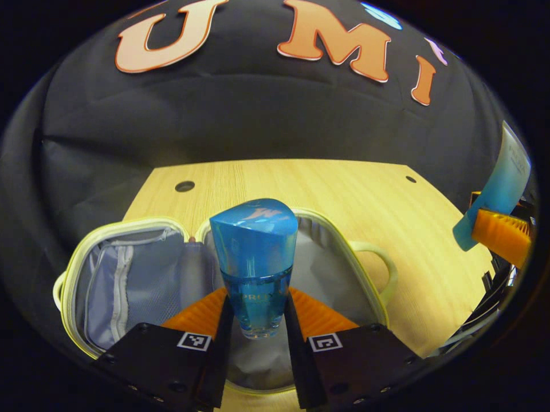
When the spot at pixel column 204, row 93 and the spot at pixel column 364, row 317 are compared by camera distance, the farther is the spot at pixel column 204, row 93.
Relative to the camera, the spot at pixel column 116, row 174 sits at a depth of 44.4 centimetres.
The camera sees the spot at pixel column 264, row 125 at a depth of 48.4 centimetres.
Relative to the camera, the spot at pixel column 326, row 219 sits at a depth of 28.8 centimetres.
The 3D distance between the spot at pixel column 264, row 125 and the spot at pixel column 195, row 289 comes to 48.8 centimetres.
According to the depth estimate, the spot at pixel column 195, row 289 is 18.1 centimetres from the camera.
